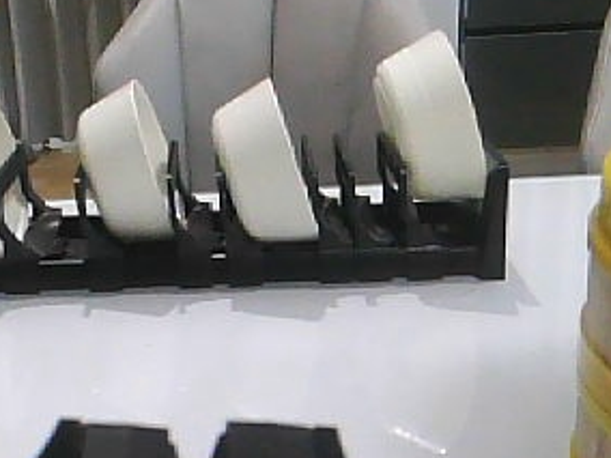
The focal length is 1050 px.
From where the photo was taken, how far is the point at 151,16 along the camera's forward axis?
1.495 meters

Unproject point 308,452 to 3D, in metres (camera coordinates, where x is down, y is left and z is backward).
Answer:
(0.024, 0.000, -0.111)

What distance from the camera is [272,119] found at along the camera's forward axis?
69.1cm

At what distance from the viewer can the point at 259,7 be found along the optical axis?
154.5 centimetres

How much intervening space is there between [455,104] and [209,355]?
0.226 metres

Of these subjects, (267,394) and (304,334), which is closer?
(267,394)

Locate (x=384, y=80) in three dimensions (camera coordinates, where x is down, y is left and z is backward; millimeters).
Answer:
(-98, -51, -713)

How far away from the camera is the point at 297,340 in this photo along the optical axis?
2.064 feet

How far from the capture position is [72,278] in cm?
69.9

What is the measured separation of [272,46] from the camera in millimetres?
1554

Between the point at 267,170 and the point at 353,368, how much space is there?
6.04 inches

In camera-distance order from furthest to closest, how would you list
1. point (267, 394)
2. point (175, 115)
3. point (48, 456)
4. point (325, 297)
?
point (175, 115) → point (325, 297) → point (267, 394) → point (48, 456)

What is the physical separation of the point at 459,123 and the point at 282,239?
13.6 cm

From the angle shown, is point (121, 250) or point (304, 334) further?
point (121, 250)

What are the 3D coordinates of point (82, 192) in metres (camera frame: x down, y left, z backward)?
(-0.027, 0.162, -0.759)

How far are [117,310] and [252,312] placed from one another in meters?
0.088

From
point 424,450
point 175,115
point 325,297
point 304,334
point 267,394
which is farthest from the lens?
point 175,115

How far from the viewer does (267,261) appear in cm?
70.0

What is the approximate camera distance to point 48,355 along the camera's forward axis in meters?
0.610

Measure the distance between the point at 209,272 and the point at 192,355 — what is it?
0.103 metres

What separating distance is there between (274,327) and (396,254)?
107 millimetres

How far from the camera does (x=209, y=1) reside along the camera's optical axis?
1530mm

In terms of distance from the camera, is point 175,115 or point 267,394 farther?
point 175,115
